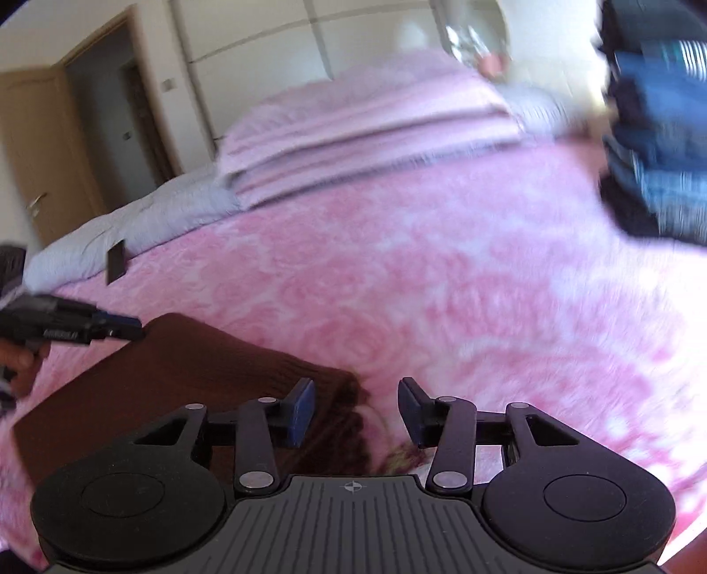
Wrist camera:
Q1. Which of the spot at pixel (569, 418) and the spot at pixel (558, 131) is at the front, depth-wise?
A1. The spot at pixel (569, 418)

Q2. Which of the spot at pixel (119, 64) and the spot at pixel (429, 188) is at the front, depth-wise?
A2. The spot at pixel (429, 188)

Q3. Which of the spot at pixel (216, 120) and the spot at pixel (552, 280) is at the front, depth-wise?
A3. The spot at pixel (552, 280)

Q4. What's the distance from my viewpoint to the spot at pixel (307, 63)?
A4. 189.1 centimetres

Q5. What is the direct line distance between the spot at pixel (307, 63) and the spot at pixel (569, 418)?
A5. 251.9 centimetres

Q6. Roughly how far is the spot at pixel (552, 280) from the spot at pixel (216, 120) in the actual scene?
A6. 249.6 centimetres

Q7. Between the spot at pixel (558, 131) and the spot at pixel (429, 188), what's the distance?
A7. 53.1 centimetres

